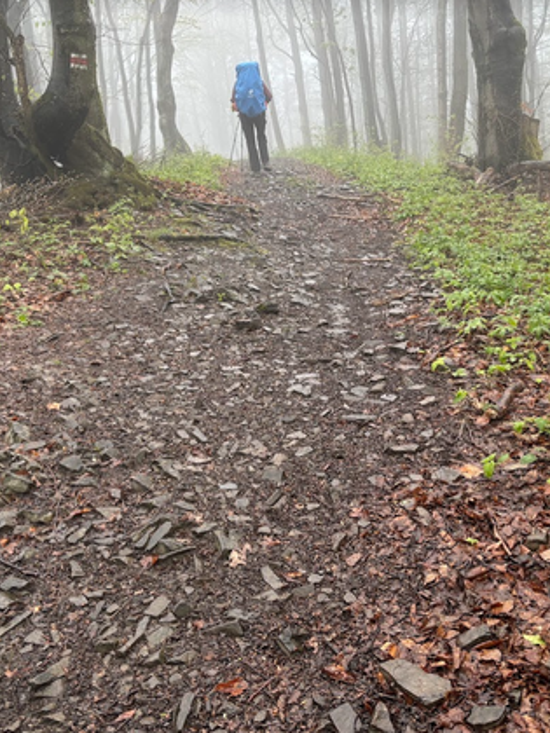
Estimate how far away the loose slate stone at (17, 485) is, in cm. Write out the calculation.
Opposite edges: (1, 485), (33, 485)
Real span ≈ 20.9 cm
Apparent span = 33 - 1 = 32 px
Focal length ≈ 610 px
Depth = focal length * real span / apparent span = 610 * 20.9 / 32 = 398.4 cm
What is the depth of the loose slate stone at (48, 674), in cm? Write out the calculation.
Opposite edges: (30, 685), (70, 660)
Real span ≈ 21.2 cm
Apparent span = sqrt((70 - 30)^2 + (685 - 660)^2) = 47 px
Depth = focal length * real span / apparent span = 610 * 21.2 / 47 = 275.1 cm
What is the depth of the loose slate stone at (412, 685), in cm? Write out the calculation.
Opposite edges: (380, 665), (446, 697)
Real span ≈ 31.2 cm
Apparent span = sqrt((446 - 380)^2 + (697 - 665)^2) = 73 px
Depth = focal length * real span / apparent span = 610 * 31.2 / 73 = 260.7 cm
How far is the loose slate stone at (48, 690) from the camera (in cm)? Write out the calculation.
Opposite edges: (34, 696), (64, 680)
Real span ≈ 15.2 cm
Apparent span = sqrt((64 - 34)^2 + (696 - 680)^2) = 34 px
Depth = focal length * real span / apparent span = 610 * 15.2 / 34 = 272.7 cm
